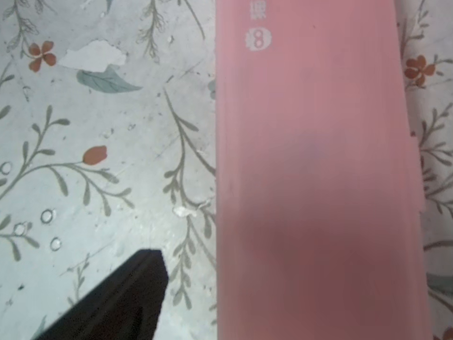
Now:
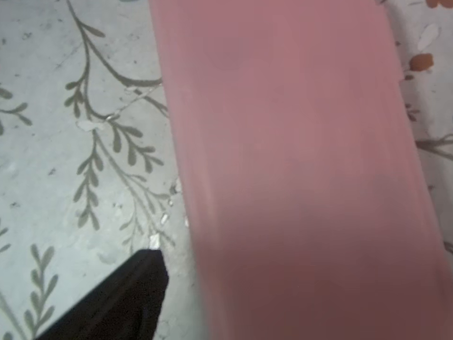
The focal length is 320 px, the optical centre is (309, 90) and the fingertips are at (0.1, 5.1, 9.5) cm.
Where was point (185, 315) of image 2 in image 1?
out of view
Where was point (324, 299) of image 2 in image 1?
out of view
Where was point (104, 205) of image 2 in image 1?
[195, 286]
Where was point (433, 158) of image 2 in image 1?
out of view
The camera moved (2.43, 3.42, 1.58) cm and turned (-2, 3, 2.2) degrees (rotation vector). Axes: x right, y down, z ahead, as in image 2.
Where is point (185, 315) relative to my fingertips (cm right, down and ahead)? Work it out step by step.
Match in image 1: out of view, so can't triangulate
Depth by eye ≈ 11.2 cm
Right of the camera ≈ -4.4 cm
Down from the camera ≈ 7.4 cm
From the fingertips = (right, down, depth) − fingertips = (-4.4, 7.4, 11.2) − (0.1, 5.1, 9.5) = (-4.5, 2.3, 1.7) cm
Between the fingers? no
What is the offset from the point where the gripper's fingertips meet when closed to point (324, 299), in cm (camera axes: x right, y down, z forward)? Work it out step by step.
Match in image 1: out of view, so can't triangulate
Depth by eye ≈ 10.9 cm
Right of the camera ≈ 0.5 cm
Down from the camera ≈ 6.6 cm
From the fingertips = (right, down, depth) − fingertips = (0.5, 6.6, 10.9) − (0.1, 5.1, 9.5) = (0.4, 1.5, 1.4) cm
Between the fingers? no
